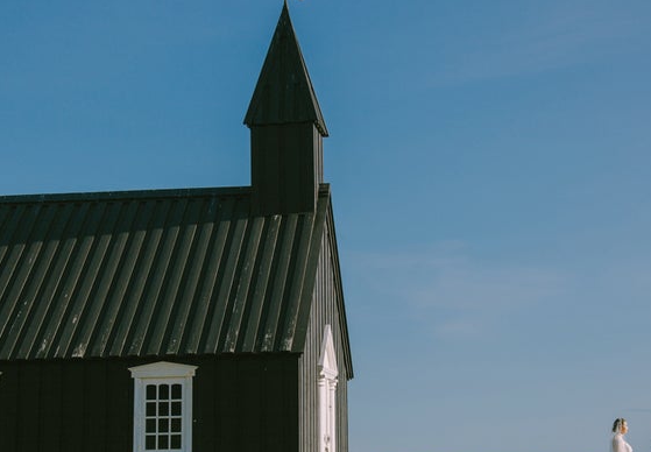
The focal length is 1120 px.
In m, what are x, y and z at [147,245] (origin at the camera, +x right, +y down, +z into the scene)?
(-3.97, 0.43, 25.05)

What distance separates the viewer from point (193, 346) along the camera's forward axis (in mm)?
22129

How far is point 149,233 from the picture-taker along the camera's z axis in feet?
83.3

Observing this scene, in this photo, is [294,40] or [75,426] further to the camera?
[294,40]

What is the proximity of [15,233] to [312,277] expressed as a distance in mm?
7458

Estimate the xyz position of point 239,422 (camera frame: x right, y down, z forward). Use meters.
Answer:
(-1.68, 3.82, 21.88)

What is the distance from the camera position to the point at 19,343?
23.0 m

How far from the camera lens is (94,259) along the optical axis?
24.9 metres

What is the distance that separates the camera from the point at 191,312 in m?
23.0

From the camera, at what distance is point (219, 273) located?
23923 mm

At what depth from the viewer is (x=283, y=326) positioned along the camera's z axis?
22222 millimetres

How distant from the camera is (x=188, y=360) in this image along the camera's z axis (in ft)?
73.1

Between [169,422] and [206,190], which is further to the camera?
[206,190]

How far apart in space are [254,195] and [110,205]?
3604 millimetres

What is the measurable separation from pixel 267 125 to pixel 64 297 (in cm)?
605

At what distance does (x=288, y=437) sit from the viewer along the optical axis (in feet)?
71.0

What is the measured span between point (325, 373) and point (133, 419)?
450cm

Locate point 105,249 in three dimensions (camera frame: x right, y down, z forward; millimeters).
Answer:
(-4915, 533, 25110)

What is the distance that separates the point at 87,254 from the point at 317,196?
209 inches

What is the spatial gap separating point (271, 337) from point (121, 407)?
11.0 feet
